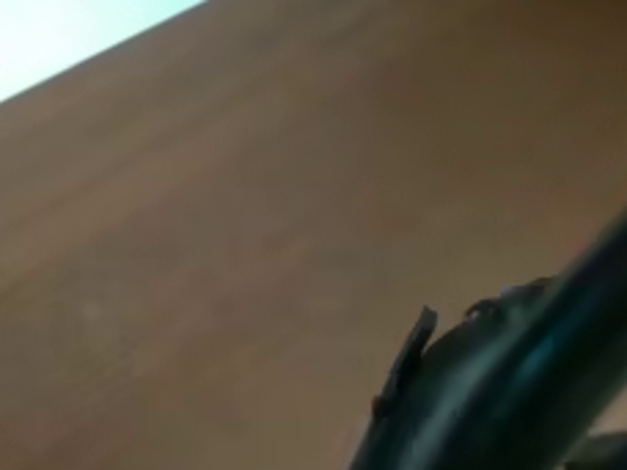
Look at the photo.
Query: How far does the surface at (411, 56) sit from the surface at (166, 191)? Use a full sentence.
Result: The distance from the surface at (166, 191) to the surface at (411, 56) is 0.228 m.
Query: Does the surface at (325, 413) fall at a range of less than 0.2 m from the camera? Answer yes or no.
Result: No
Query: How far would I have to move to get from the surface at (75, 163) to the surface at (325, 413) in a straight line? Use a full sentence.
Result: Taking depth into account, the surface at (75, 163) and the surface at (325, 413) are 0.252 m apart.
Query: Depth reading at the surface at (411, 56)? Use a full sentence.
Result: Seen from the camera, the surface at (411, 56) lies at a depth of 0.695 m.
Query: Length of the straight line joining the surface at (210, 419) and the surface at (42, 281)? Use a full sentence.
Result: The surface at (210, 419) and the surface at (42, 281) sit about 0.142 m from each other.
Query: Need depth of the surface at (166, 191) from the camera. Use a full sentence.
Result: From where the picture was taken, the surface at (166, 191) is about 0.599 m away.
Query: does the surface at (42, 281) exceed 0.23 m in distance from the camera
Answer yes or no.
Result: Yes
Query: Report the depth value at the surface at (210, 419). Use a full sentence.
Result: From where the picture was taken, the surface at (210, 419) is about 0.493 m away.
